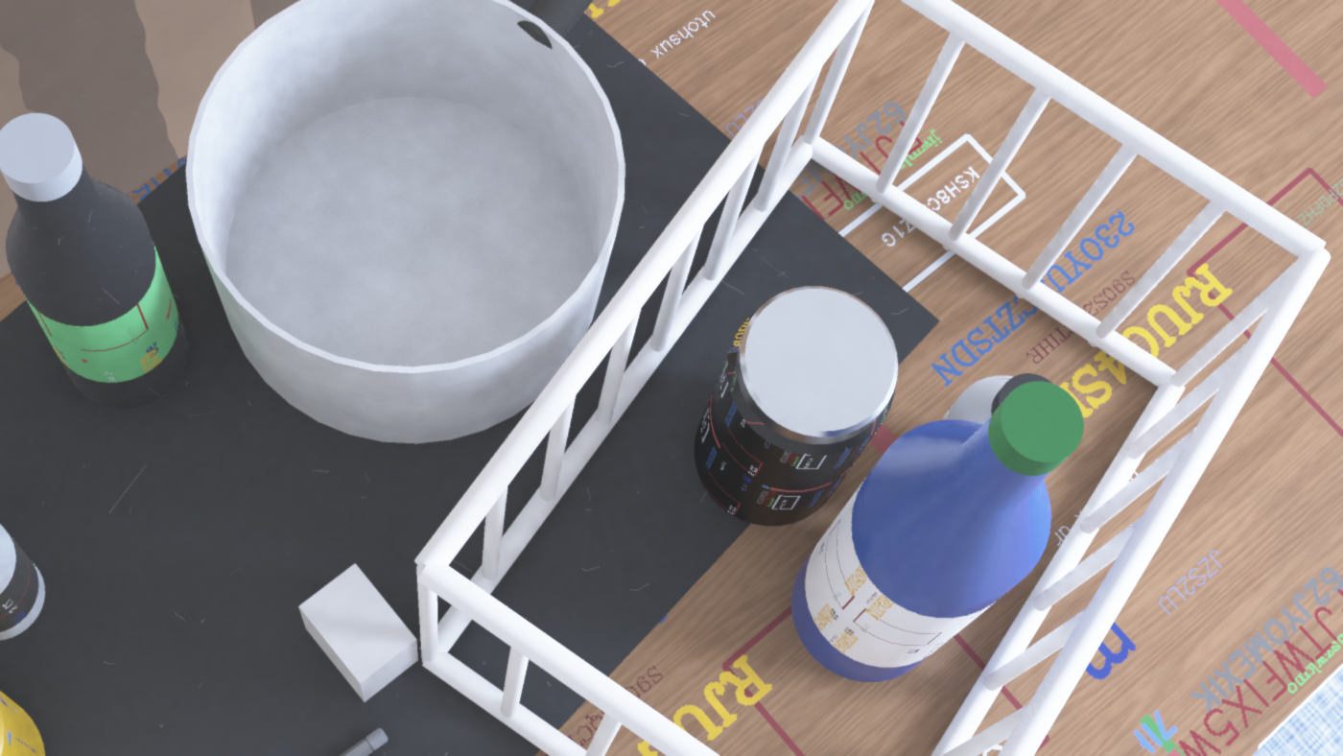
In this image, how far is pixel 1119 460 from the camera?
3.239 ft

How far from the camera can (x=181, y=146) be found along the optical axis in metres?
1.544

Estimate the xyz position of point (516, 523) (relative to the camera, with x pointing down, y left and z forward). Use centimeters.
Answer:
(7.1, 7.6, 94.1)

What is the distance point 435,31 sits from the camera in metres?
0.957

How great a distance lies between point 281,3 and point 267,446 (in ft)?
2.029

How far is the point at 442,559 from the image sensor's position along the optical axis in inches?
29.56

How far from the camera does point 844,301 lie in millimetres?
851

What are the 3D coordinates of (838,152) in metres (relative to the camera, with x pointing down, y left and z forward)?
(-0.120, -0.089, 1.026)

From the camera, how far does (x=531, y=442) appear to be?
77.1 cm

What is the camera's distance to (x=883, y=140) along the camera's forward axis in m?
1.046

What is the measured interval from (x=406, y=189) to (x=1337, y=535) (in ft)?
1.694

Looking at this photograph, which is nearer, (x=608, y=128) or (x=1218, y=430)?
(x=1218, y=430)

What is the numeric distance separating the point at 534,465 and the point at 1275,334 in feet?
1.186

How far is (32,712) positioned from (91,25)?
0.582m

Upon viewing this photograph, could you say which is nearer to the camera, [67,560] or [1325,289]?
[67,560]

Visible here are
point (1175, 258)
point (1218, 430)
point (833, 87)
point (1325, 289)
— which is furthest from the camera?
point (1325, 289)

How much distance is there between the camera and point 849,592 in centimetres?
84.1
